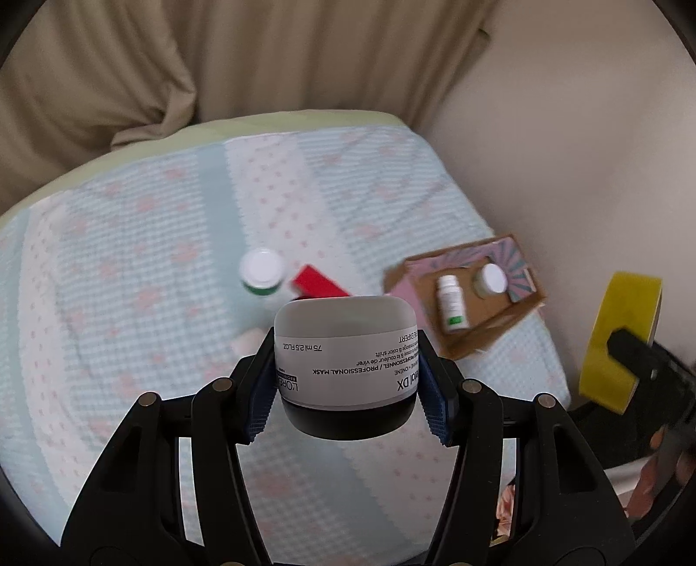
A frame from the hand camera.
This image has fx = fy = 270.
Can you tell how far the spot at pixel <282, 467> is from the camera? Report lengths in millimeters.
304 mm

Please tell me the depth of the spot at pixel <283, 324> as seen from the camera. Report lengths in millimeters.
88 mm

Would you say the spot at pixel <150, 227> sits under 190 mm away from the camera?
no

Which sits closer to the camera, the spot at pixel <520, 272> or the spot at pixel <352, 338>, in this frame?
the spot at pixel <352, 338>

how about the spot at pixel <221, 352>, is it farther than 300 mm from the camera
yes

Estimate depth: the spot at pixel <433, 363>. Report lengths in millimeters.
86 mm

